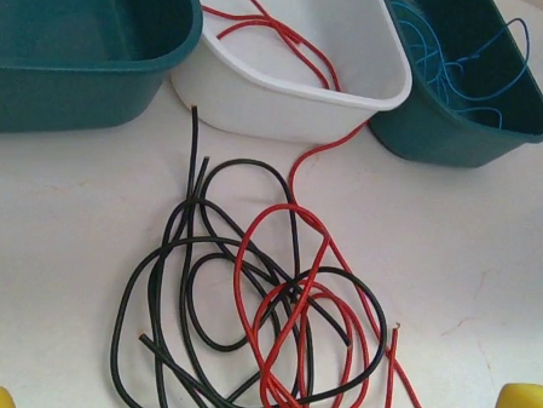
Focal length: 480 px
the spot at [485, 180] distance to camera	44.4 cm
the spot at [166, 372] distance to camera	21.9 cm
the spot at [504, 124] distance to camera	44.5 cm
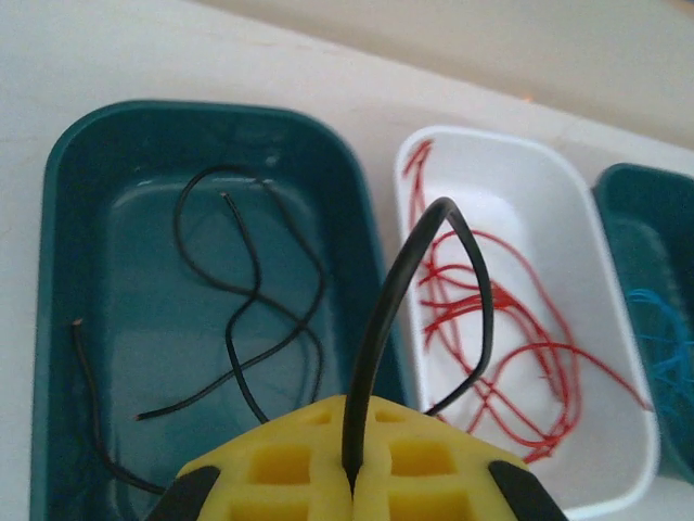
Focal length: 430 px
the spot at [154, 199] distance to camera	26.9 cm
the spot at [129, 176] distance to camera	25.3 cm
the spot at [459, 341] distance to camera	30.7 cm
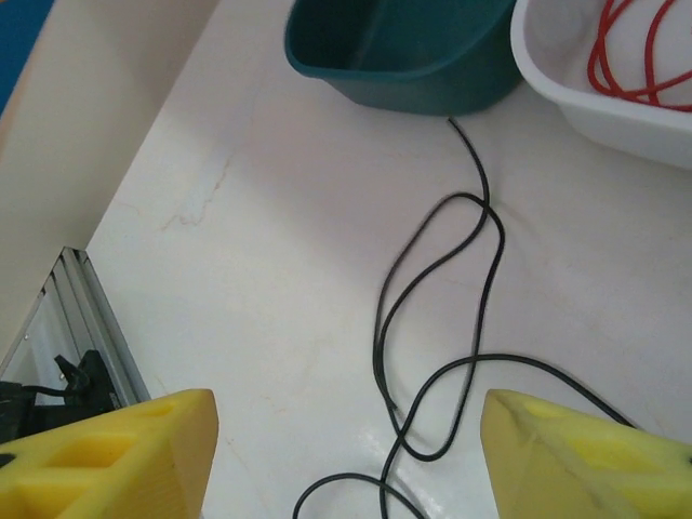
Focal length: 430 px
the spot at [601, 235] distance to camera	20.3 cm
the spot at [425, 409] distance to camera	23.4 cm
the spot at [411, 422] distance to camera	23.7 cm
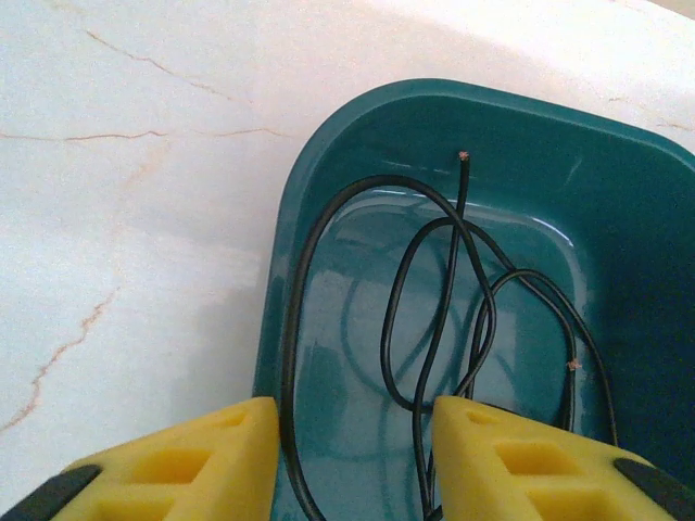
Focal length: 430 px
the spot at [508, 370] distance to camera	18.3 cm
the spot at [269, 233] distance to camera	16.9 cm
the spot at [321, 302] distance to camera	16.7 cm
